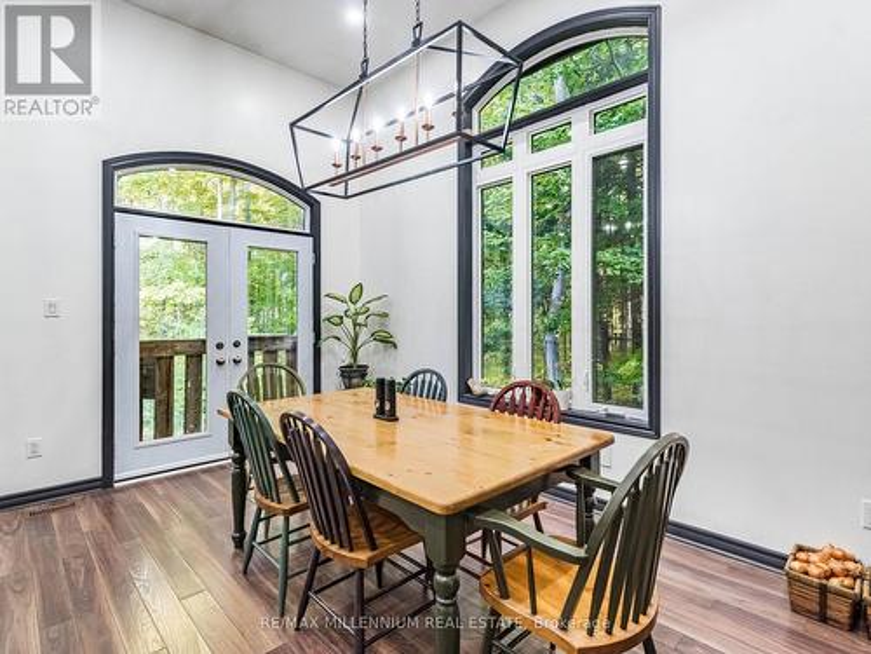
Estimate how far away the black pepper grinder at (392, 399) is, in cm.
245.5
